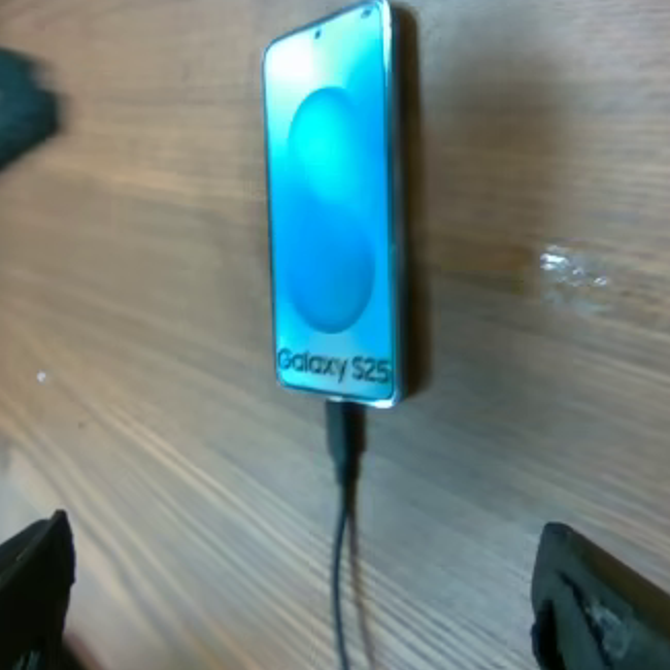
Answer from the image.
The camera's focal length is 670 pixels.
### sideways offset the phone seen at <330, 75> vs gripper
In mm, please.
9 millimeters to the right

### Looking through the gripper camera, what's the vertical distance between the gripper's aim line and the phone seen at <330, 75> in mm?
47 millimeters up

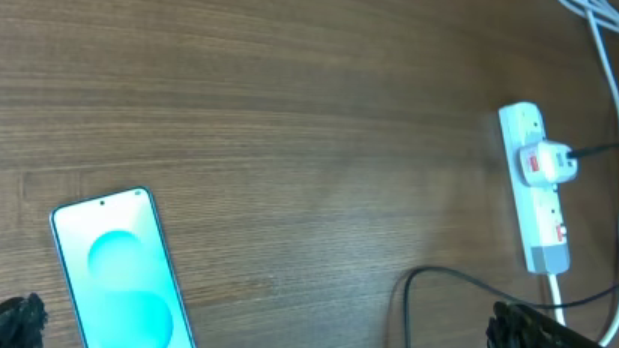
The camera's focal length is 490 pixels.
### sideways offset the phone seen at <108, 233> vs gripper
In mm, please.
114 millimeters to the left

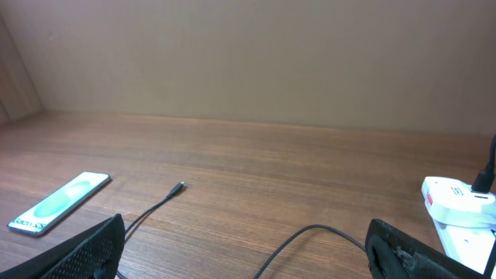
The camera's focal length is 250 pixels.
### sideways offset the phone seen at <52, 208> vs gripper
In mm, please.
310 millimeters to the left

